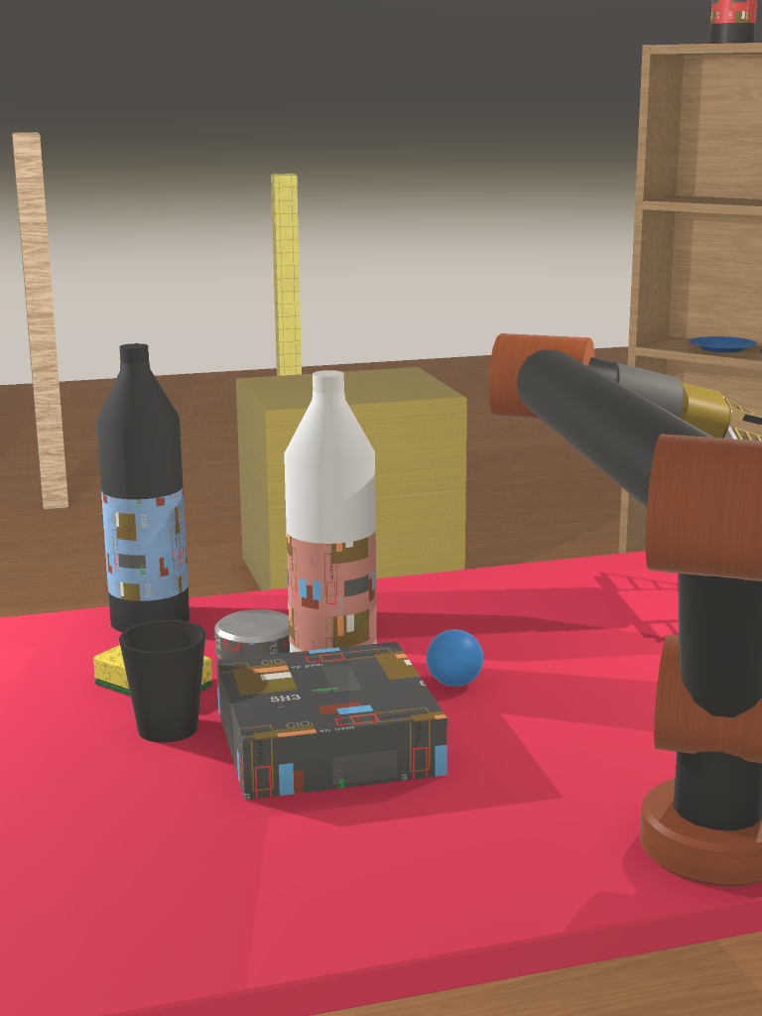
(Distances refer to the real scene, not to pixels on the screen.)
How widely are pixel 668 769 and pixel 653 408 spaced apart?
34.1 cm

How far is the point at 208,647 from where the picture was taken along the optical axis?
1.472 metres

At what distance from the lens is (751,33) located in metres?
2.762

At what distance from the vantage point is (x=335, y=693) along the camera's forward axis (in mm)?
1228

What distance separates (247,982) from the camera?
36.36 inches

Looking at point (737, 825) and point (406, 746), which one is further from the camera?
point (406, 746)

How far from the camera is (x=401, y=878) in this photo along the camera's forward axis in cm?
104.3

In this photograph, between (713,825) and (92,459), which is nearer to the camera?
(713,825)

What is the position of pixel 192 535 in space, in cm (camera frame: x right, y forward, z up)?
(-51.7, 379.0, -7.5)

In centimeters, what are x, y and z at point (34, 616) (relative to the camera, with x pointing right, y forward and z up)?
(-39.3, 156.0, -12.3)

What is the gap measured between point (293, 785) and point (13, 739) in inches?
11.21

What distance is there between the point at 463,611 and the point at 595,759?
37.1 cm

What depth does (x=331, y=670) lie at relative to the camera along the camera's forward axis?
1.276 meters

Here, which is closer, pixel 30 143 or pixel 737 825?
pixel 737 825

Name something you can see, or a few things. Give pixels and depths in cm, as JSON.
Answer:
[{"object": "ball", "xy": [454, 658], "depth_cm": 134.1}, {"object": "can", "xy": [252, 634], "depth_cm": 141.4}]

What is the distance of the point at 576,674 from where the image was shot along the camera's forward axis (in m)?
1.399

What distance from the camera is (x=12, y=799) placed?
116.2 centimetres

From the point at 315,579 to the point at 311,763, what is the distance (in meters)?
0.223
